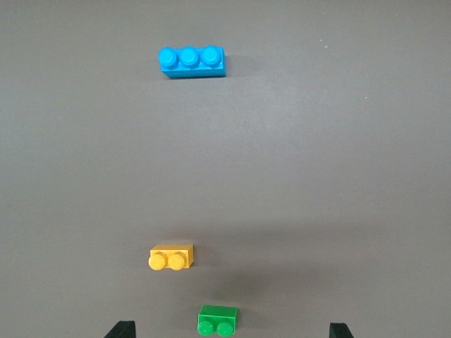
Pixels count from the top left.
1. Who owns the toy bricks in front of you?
I can't tell from the photo.
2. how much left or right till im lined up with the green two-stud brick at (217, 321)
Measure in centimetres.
Left by 5.1 centimetres
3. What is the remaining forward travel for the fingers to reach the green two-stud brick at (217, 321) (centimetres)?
Roughly 36.0 centimetres
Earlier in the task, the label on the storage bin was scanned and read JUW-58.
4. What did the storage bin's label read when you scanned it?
The storage bin's label read JUW-58.
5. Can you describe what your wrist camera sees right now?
I see three toy bricks spread out on a plain grey surface: a blue one near the top, with a yellow one and a green one lower down. Two dark tips, probably my gripper's fingers, show at the bottom edge, and soft shadows fall across the surface.
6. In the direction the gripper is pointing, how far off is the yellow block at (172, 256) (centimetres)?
Roughly 34.8 centimetres
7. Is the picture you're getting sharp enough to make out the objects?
Yes, they're reasonably clear.
